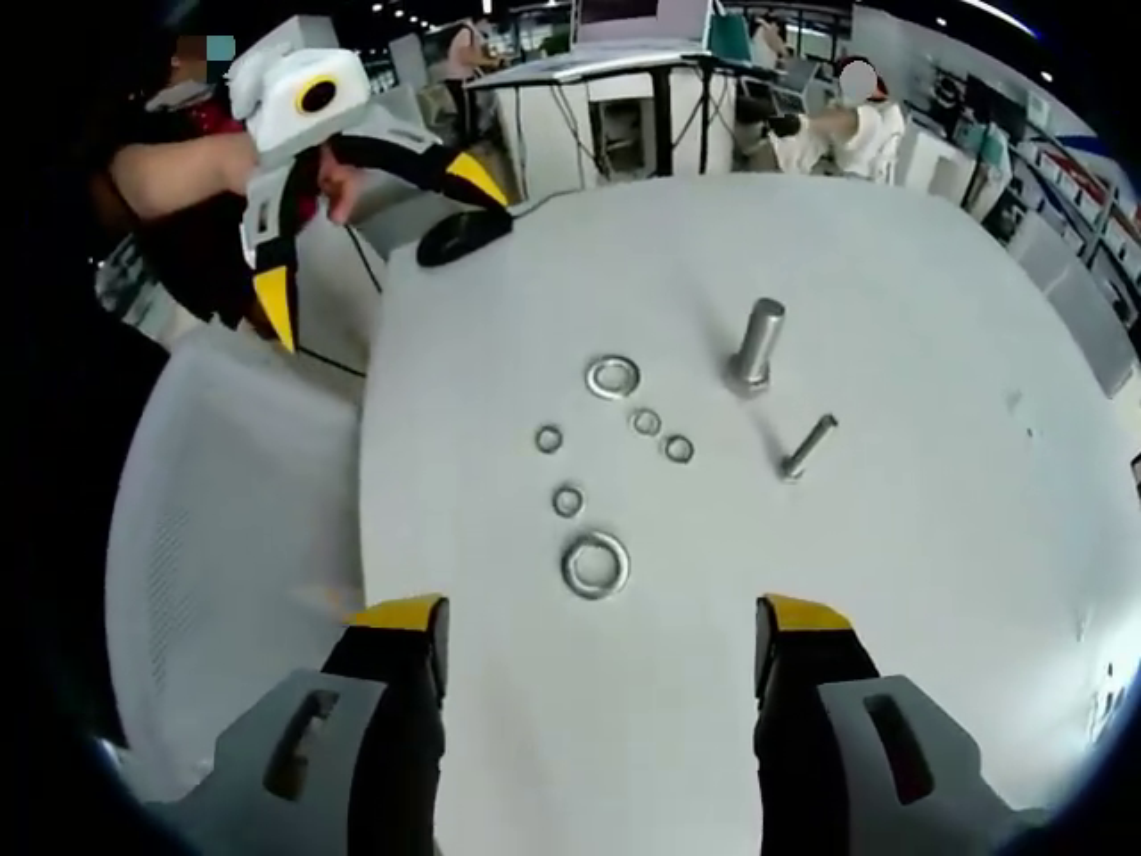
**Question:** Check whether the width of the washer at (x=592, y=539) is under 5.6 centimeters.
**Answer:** yes

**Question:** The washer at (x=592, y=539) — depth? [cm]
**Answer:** 19.4 centimeters

